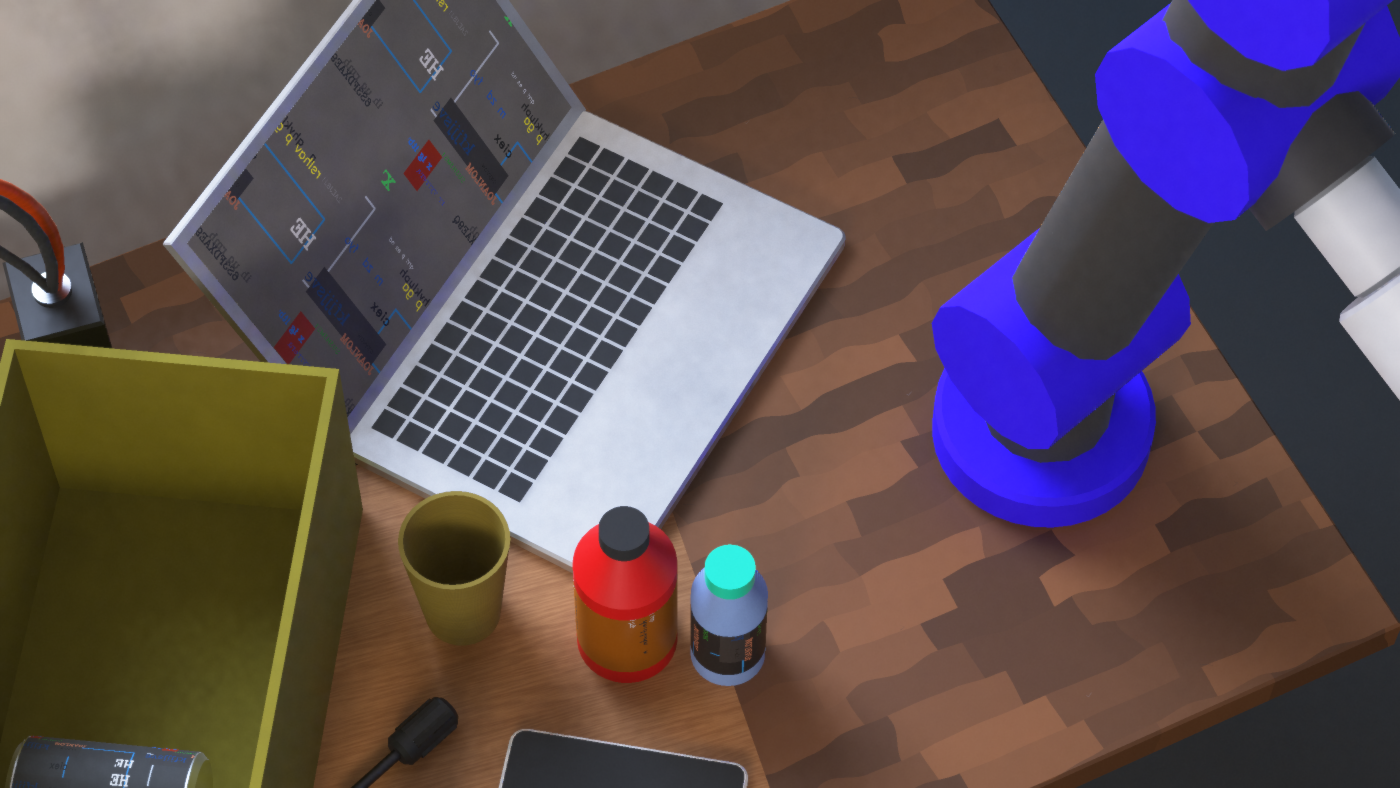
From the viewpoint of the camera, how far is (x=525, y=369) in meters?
2.13

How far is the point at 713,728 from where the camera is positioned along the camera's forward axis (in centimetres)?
201.5

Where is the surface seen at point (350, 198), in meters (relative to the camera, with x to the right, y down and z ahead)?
(-0.222, -0.124, 2.096)

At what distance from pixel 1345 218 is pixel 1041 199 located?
0.55m

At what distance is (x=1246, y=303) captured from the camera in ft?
10.24

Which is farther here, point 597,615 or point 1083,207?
point 597,615

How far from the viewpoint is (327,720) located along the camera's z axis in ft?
6.62

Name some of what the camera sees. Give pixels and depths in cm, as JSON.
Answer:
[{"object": "laptop", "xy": [498, 270], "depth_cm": 217.2}, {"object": "bottle", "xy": [728, 617], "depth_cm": 195.9}]

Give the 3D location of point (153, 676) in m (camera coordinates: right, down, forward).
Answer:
(-0.337, 0.174, 2.028)

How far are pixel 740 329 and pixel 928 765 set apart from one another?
32.6 cm

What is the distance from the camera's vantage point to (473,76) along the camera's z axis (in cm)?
216.6

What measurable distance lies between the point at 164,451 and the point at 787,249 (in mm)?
435

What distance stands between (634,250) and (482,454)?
183 mm

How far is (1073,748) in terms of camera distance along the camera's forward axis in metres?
2.01

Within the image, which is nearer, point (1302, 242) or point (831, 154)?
point (831, 154)

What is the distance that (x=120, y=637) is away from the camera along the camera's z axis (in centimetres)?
204.2

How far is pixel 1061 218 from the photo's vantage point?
1857mm
